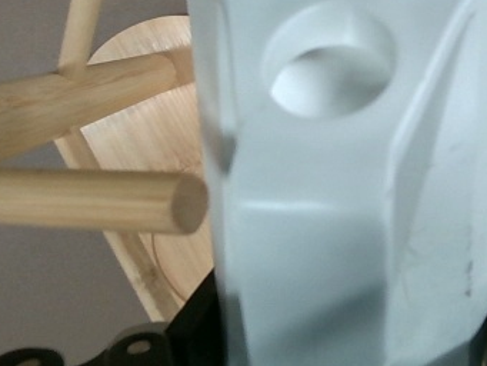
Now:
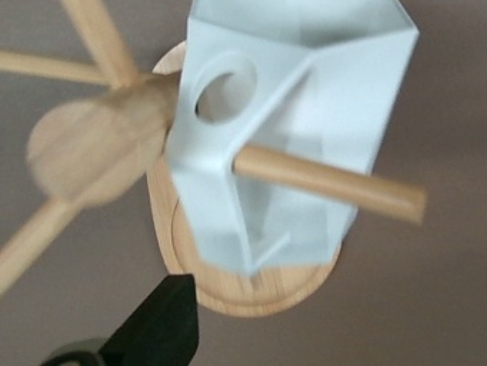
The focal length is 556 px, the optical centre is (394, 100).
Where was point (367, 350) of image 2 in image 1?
hidden
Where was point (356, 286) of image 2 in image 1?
hidden
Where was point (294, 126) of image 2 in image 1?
moved
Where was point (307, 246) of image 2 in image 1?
moved
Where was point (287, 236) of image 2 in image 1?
moved
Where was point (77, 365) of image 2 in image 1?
on the gripper
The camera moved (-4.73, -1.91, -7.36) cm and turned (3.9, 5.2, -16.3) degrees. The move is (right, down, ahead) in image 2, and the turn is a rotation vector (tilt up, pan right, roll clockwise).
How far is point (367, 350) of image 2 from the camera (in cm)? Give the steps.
In image 1: hidden, so can't triangulate
Estimated depth ~ 45.9 cm
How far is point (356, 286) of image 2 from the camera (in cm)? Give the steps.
In image 1: hidden, so can't triangulate
Estimated depth ~ 45.1 cm
